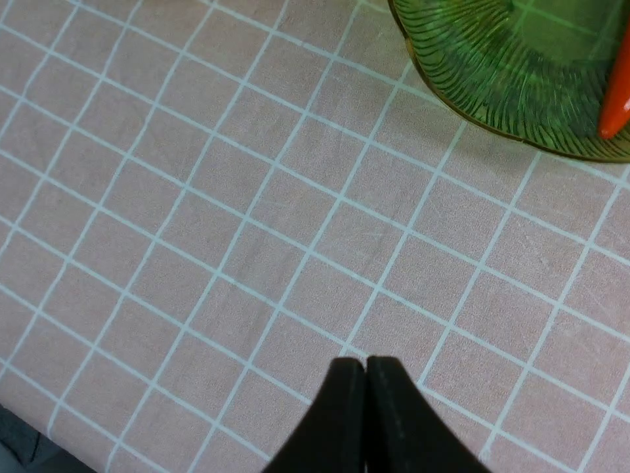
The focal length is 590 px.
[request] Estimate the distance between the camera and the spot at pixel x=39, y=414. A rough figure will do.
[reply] Approx. 40cm
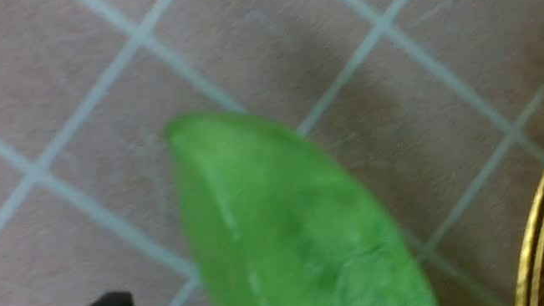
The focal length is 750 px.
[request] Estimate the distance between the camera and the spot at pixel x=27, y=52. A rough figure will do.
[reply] Approx. 20cm
